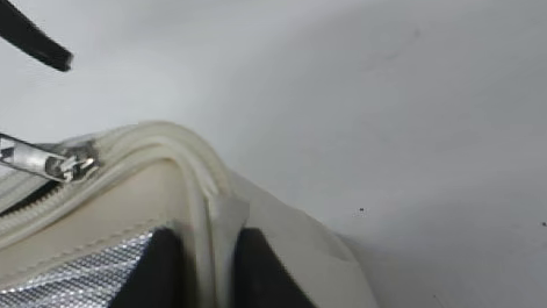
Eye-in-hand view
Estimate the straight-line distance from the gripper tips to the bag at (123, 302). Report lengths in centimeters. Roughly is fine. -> approx. 4 centimeters
